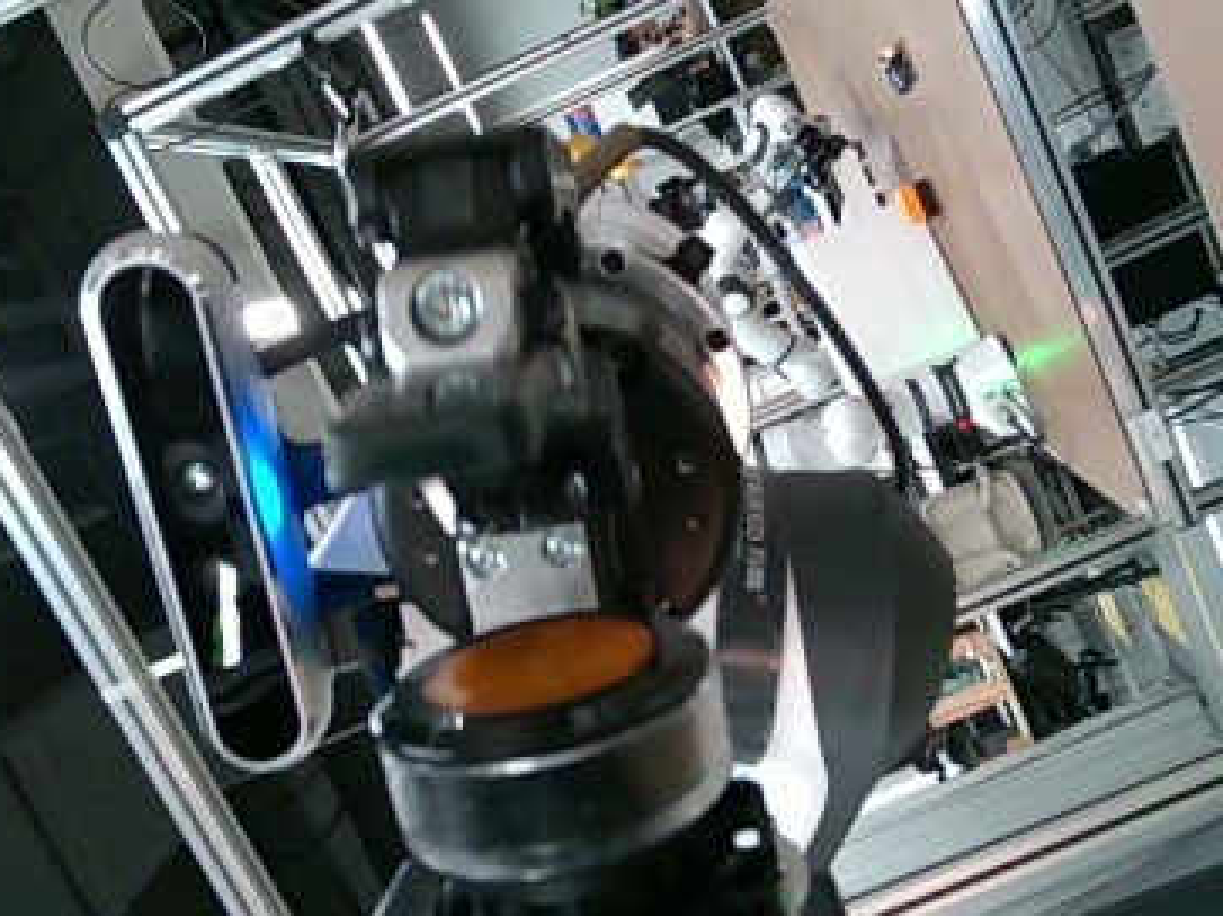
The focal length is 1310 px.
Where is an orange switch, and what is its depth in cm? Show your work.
Position in the image: (548, 681)
Edges: (426, 694), (655, 637)
Size in pixels = sqrt((655 - 426)^2 + (694 - 637)^2) = 236 px
True size ≈ 2.5 cm
Distance = focal length * true size / size in pixels = 1310 * 2.5 / 236 = 13.9 cm
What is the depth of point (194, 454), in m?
0.261
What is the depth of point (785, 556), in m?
0.399
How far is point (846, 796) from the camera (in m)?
0.415
